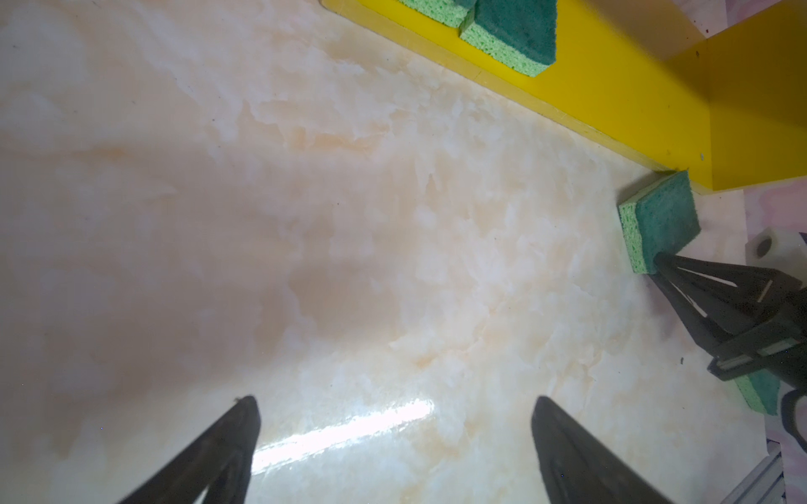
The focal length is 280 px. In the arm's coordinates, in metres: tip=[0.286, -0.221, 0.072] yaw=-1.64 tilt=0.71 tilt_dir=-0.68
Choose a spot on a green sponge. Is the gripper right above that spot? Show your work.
Green sponge: pixel (508, 28)
Where the gripper would land: (336, 363)
Offset right in the image ≈ 0.099 m
Offset up in the image ≈ 0.193 m
Image right, in the arm's axes = (cos(yaw), sin(yaw)) = (cos(-1.64), sin(-1.64)) = (-0.069, -0.998)
Image up, in the arm's axes = (-sin(yaw), cos(yaw)) = (0.998, -0.069)
Move = offset right * image right + offset up * image up = 0.099 * (-0.069, -0.998) + 0.193 * (0.998, -0.069) = (0.186, -0.112) m
New position = tip + move = (0.286, -0.221) + (0.186, -0.112) = (0.472, -0.333) m
Distance to move = sqrt(0.186^2 + (-0.112)^2) = 0.217 m
Lined up (within 0.02 m)? 0.217 >= 0.02, so no
